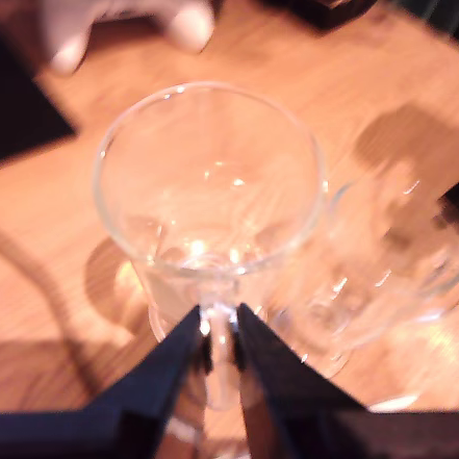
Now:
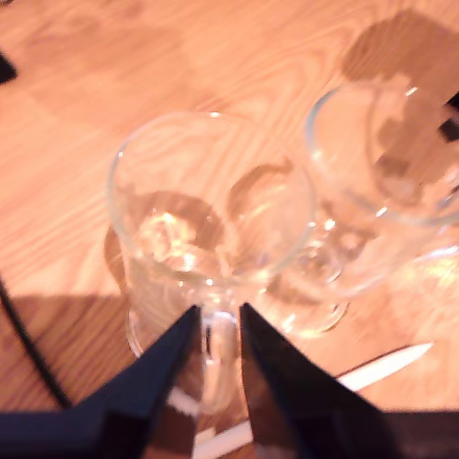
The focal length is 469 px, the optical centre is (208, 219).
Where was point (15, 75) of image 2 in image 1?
[76, 137]
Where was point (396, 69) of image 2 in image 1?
[398, 153]
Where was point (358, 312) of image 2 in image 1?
[356, 364]
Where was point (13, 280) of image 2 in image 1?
[68, 312]
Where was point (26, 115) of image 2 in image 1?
[84, 172]
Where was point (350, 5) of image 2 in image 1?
[361, 95]
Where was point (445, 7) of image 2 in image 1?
[445, 102]
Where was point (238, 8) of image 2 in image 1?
[265, 92]
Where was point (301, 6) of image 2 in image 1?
[319, 93]
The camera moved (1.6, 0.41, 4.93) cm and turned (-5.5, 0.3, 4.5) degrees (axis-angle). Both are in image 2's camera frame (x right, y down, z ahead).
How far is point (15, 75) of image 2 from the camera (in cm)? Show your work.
Same point in image 1: (76, 137)
Lens distortion: small
Without the rotation = (76, 137) rotated by (5.5, -0.3, -4.5) degrees = (63, 101)
Parallax in x = 63 - 15 = 48 px
Pixels from centre = 63 - 208 = -145 px
Depth = (focal length · move right - pixels from centre · move ahead) / parallax = (469 · 1.6 - (-145) · 4.93) / 48 = (750.4 - (-714.85)) / 48 = 1465.25 / 48 = 30.5 cm
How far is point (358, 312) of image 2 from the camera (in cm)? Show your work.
Same point in image 1: (356, 364)
Lens distortion: small
Without the rotation = (356, 364) rotated by (5.5, -0.3, -4.5) degrees = (359, 304)
Parallax in y = 304 - 312 = -8 px, too small to triangulate
Estimated depth ≈ 25.1 cm
